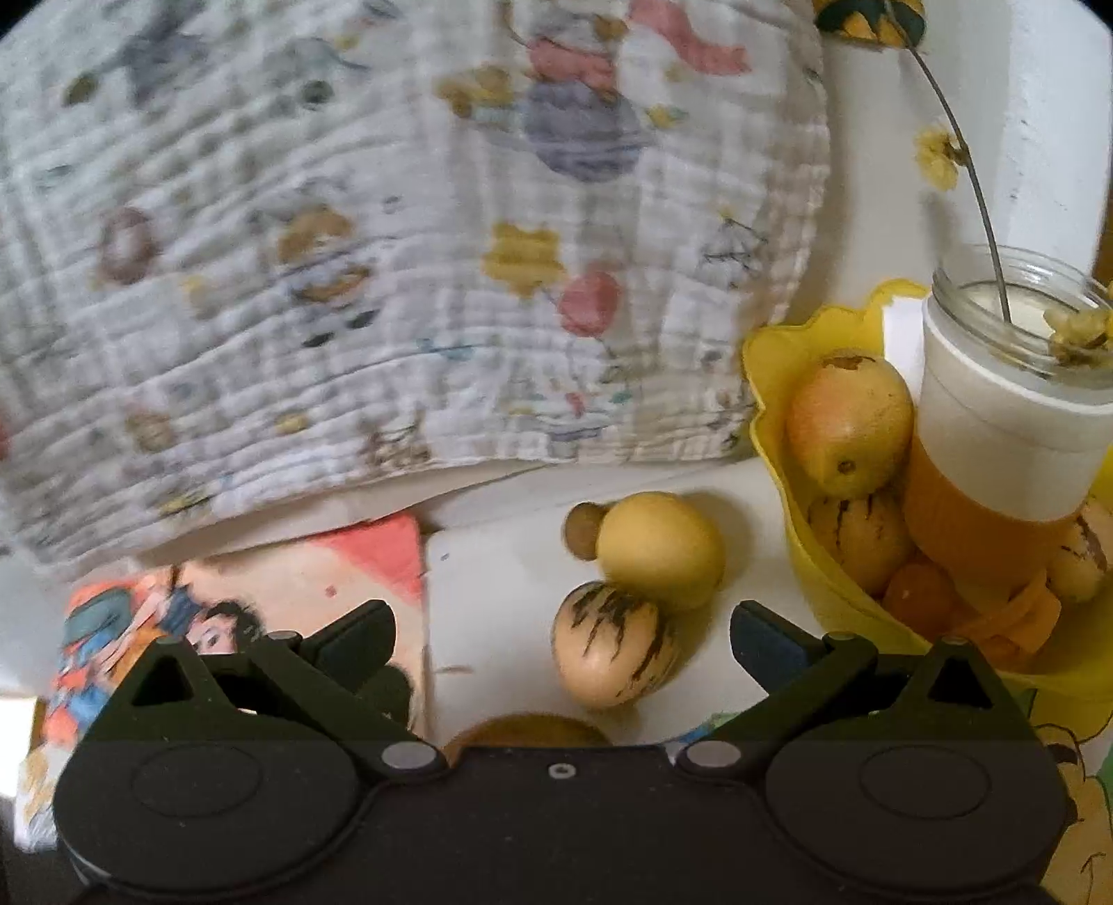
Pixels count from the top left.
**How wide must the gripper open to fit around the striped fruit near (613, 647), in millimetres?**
About 48 mm, judging by the image.

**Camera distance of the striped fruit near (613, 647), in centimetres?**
It's about 19.0 cm away.

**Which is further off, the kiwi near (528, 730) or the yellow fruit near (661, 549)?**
The yellow fruit, I'd say.

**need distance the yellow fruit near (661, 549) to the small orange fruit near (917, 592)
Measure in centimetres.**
Looks like 10.8 cm.

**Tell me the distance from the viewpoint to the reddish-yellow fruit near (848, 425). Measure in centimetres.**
Approximately 17.2 cm.

